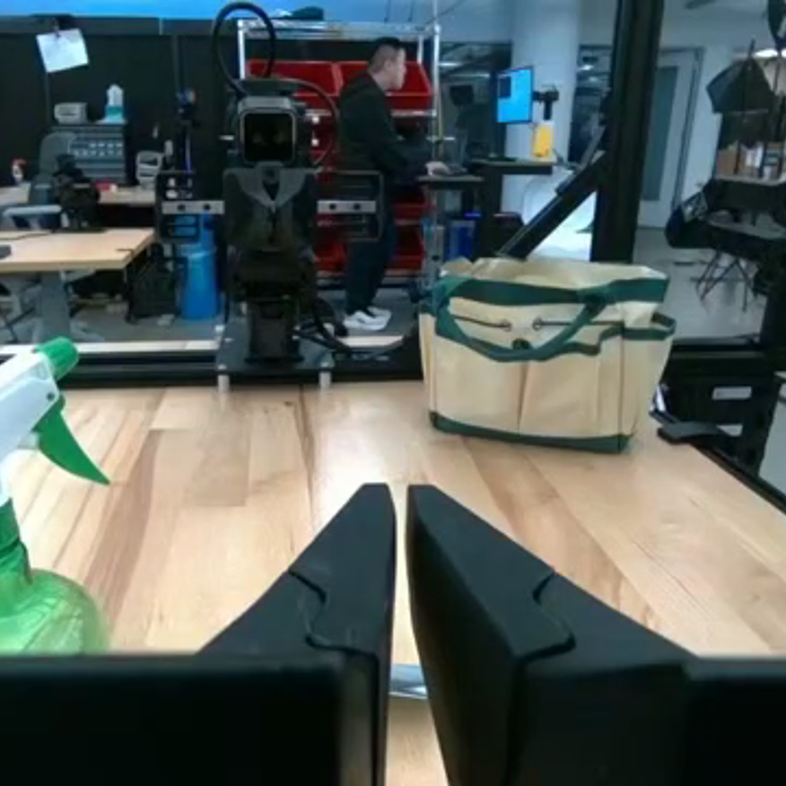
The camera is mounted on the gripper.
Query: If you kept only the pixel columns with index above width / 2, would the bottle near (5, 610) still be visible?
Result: No.
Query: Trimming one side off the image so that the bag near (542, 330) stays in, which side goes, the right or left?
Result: Left.
